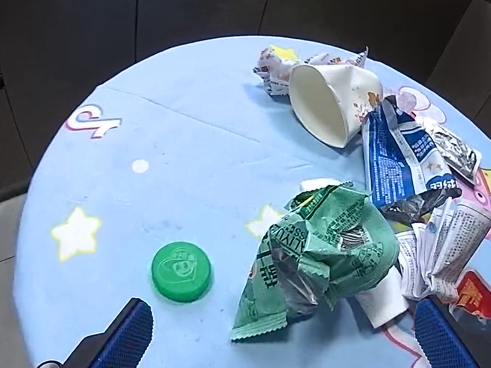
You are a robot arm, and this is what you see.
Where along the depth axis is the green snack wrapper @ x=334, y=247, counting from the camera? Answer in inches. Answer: ~5.7 inches
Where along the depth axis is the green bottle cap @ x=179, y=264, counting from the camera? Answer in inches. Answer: ~7.4 inches
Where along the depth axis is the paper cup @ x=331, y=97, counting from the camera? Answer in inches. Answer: ~10.7 inches
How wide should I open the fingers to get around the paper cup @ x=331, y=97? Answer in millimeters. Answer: ~80 millimeters
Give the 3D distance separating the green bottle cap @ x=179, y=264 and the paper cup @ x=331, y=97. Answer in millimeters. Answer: ~186 millimeters
